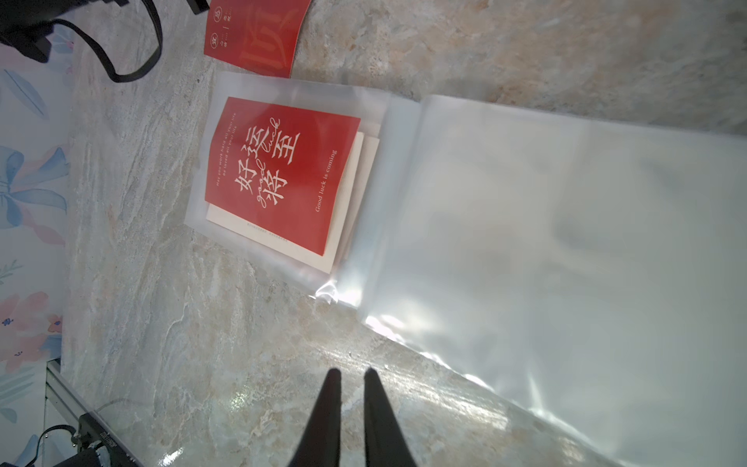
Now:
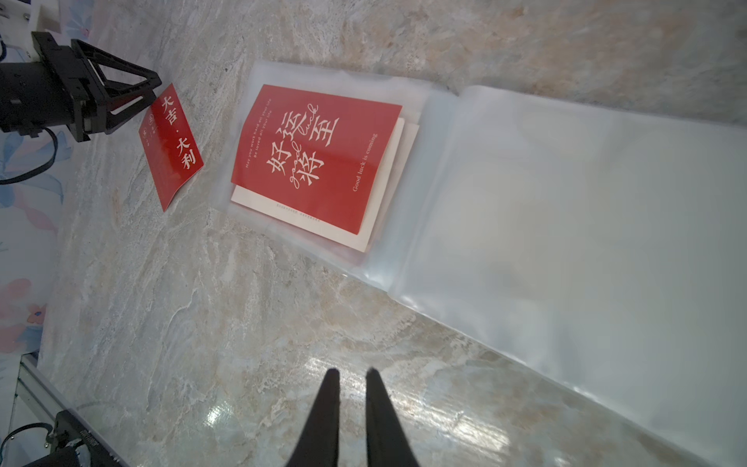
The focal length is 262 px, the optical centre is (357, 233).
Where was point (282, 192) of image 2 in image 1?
[251, 211]
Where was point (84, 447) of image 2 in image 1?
[104, 448]
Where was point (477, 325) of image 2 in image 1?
[442, 349]
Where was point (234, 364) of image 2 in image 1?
[225, 377]
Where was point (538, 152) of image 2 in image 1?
[500, 166]
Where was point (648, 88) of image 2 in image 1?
[623, 86]
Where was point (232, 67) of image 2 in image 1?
[204, 77]
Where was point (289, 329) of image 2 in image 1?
[271, 344]
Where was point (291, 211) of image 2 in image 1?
[261, 231]
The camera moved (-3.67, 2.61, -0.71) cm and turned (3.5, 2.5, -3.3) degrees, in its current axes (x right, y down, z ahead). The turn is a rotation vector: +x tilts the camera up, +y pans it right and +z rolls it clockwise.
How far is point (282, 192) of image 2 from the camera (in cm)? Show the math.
In image 1: (251, 211)
Lens distortion: small
Without the rotation = (251, 211) rotated by (-3.5, -2.5, 3.3) degrees = (239, 220)
Parallax in x = 239 - 282 = -43 px
Pixels from centre = 239 - 357 = -118 px
Depth = (focal length * move right - pixels from centre * move ahead) / parallax = (262 * (-3.67) - (-118) * (-0.71)) / (-43) = (-961.54 - 83.78) / (-43) = -1045.32 / (-43) = 24.3 cm
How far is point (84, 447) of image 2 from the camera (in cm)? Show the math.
In image 1: (104, 448)
Lens distortion: small, but non-square pixels can throw off triangulation
Depth by eye: about 39.7 cm
